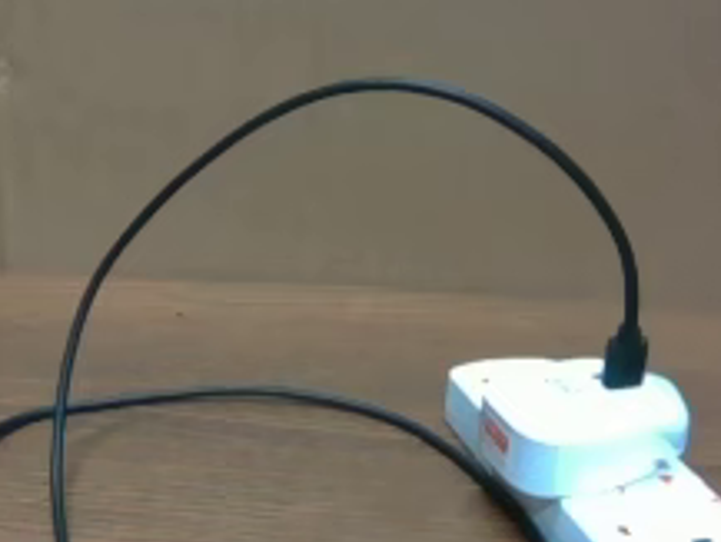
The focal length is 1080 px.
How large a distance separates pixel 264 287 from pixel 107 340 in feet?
0.35

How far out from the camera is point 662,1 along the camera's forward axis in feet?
1.92

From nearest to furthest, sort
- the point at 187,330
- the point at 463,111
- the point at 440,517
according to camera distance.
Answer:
the point at 440,517, the point at 187,330, the point at 463,111

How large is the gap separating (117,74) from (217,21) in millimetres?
61

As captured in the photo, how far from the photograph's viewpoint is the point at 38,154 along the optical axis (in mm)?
596

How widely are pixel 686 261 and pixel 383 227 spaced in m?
0.16

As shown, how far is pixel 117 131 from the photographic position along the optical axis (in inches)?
23.38

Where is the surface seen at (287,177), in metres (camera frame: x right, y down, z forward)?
(-0.043, -0.052, 0.609)

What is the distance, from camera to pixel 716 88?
603 mm

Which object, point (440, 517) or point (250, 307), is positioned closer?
point (440, 517)

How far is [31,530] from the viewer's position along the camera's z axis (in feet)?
1.29

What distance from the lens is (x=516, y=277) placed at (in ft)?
2.09

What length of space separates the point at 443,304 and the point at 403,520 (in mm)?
206

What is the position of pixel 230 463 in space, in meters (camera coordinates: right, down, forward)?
(-0.055, 0.081, 0.453)

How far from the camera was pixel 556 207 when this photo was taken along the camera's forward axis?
62.3cm

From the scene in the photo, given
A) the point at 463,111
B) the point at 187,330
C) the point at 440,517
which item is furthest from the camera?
the point at 463,111

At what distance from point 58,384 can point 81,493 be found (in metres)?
0.07

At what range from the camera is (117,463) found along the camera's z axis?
0.44m

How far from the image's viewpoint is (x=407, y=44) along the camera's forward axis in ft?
1.92

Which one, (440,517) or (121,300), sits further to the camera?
(121,300)

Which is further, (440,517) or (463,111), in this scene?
(463,111)

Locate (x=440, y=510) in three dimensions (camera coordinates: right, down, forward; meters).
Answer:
(0.029, 0.093, 0.435)

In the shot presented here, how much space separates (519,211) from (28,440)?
0.30m
